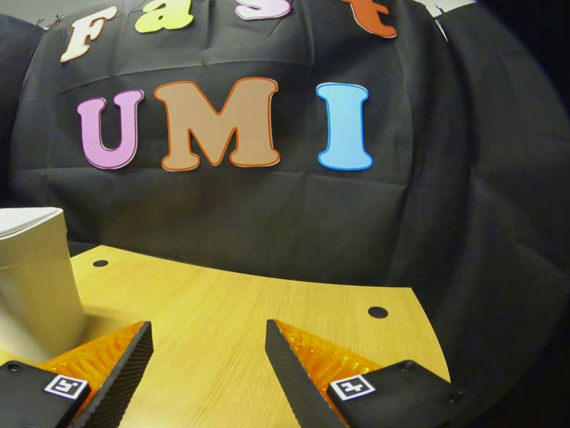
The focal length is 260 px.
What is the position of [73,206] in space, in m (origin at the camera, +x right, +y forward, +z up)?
(-0.749, 0.702, 0.050)

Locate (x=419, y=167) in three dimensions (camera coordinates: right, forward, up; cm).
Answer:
(39.7, 66.2, 15.4)

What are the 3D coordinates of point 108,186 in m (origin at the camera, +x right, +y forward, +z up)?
(-0.561, 0.690, 0.115)

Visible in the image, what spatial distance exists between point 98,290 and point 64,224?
0.271 meters

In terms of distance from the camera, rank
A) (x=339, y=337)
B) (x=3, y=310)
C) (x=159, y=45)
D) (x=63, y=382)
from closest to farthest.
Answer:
(x=63, y=382) < (x=3, y=310) < (x=339, y=337) < (x=159, y=45)

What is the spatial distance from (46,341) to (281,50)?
0.916 meters

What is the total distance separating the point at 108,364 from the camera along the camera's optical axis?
72mm

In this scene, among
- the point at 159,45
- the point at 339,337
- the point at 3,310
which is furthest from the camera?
the point at 159,45

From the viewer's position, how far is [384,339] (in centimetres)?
40.6

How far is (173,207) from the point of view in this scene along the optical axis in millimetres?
698

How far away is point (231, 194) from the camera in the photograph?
687 millimetres

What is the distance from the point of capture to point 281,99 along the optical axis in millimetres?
641

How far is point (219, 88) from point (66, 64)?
2.265ft

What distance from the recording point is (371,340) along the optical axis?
1.330 feet

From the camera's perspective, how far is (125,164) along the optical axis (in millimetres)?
677

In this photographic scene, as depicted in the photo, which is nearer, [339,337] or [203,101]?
[339,337]

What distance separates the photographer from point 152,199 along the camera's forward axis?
694 mm

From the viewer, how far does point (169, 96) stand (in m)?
0.638

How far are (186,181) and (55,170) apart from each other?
57.9cm

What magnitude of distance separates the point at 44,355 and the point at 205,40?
0.967m

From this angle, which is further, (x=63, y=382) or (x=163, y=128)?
(x=163, y=128)

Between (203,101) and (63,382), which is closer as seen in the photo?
(63,382)

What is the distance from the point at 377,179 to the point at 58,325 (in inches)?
30.57
